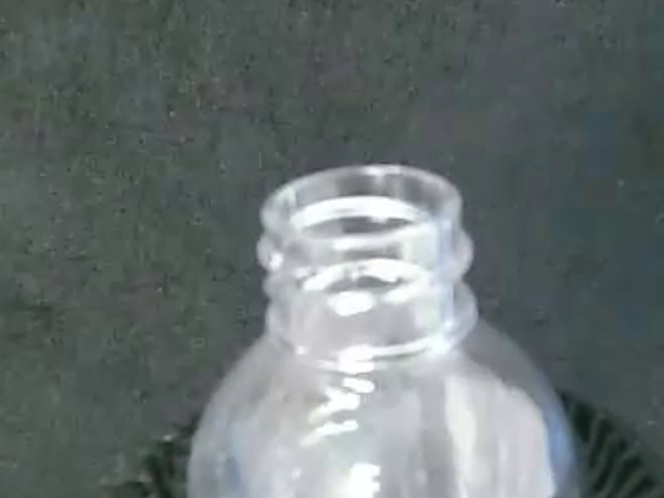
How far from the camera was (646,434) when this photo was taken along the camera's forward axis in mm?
253

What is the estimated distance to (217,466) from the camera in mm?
109

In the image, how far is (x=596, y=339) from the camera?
0.799 feet

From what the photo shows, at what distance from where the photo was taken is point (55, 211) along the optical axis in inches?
8.62

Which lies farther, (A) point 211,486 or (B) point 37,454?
(B) point 37,454

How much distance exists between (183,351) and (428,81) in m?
0.089

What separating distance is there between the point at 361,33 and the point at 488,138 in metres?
0.040

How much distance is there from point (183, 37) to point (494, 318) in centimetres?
10.3

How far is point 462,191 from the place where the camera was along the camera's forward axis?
9.00 inches

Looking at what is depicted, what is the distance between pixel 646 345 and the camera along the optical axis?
0.806ft

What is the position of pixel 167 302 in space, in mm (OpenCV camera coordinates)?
(-39, 13, 227)

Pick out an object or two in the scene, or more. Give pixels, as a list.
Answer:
- clear uncapped bottle (363, 345)

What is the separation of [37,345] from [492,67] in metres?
0.127

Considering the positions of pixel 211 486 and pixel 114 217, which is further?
pixel 114 217

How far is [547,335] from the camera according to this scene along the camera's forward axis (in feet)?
0.792

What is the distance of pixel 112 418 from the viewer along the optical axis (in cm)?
23.2

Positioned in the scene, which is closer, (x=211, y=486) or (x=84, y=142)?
(x=211, y=486)

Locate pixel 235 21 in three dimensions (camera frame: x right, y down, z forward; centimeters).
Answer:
(-2.1, -5.1, 21.3)
